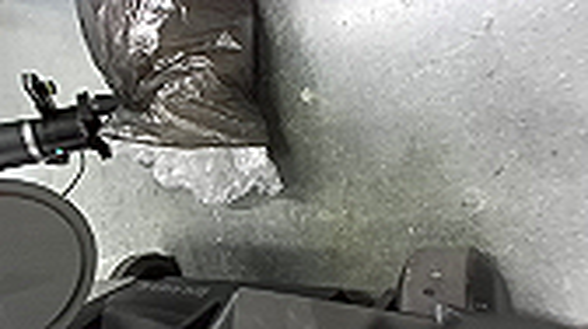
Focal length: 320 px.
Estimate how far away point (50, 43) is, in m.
0.912
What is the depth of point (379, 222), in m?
0.390
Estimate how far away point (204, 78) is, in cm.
36.9
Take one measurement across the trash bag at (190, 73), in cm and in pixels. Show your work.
Actual size ~ 18.9 cm
Endpoints: (103, 73), (250, 73)
Size in pixels = 250 - 103 = 147 px
